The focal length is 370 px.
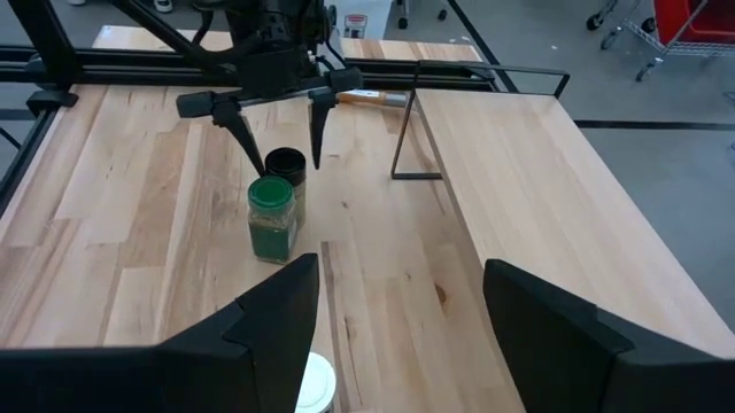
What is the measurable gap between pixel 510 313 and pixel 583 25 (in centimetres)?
371.8

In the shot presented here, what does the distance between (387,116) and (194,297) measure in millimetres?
421

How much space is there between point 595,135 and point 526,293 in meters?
2.388

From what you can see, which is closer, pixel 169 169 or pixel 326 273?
pixel 326 273

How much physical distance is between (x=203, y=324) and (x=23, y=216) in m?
0.526

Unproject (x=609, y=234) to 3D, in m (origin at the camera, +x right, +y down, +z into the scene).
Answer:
(0.227, 0.023, 0.350)

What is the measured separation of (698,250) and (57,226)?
2215 mm

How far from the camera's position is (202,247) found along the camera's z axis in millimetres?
442

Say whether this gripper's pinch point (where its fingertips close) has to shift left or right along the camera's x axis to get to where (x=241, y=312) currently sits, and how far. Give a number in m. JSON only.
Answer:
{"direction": "left", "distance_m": 0.034}

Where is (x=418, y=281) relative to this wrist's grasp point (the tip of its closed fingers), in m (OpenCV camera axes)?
(0.050, 0.069, 0.346)

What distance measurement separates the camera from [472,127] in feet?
1.383

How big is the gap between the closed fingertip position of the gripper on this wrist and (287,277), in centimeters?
3.6

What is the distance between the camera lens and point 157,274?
0.412 meters

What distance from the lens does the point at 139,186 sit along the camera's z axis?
0.483 meters

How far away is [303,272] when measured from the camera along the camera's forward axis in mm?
91

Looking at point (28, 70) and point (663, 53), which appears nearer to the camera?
point (28, 70)

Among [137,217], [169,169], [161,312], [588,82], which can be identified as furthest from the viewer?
[588,82]

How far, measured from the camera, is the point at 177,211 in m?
0.468

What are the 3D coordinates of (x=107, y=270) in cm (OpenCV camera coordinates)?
(-28.8, 6.6, 40.8)

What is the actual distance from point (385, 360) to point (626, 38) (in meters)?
3.626

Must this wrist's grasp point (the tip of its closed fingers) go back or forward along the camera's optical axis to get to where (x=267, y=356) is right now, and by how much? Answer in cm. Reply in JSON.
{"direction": "back", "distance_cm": 4.3}

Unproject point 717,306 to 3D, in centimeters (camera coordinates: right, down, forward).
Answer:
(139.5, 38.8, 148.0)

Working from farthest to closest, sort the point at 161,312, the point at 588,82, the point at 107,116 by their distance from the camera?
the point at 588,82 > the point at 107,116 > the point at 161,312

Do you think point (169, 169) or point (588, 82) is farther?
point (588, 82)

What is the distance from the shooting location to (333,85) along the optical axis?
1.232 feet

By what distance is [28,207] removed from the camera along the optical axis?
44.2cm

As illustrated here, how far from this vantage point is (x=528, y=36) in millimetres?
2754
